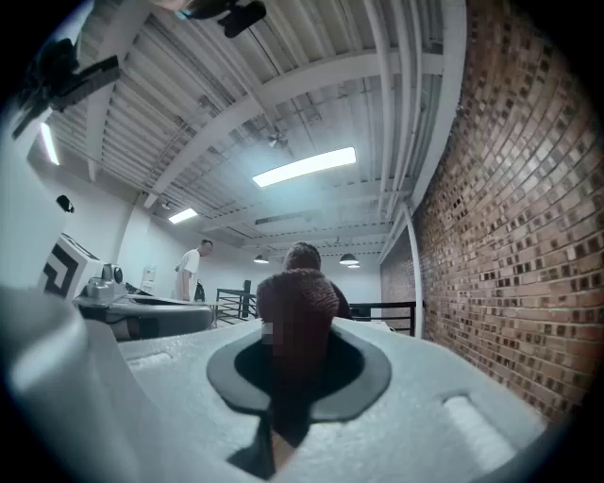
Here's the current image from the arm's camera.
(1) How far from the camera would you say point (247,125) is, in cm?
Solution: Roughly 140.4 cm.
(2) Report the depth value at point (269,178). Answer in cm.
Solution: Roughly 155.5 cm.
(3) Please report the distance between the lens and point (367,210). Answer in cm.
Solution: Roughly 287.6 cm.
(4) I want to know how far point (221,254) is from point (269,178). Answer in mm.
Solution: Roughly 4208 mm.
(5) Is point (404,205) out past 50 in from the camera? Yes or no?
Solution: Yes.
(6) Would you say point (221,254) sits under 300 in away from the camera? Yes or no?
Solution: Yes.
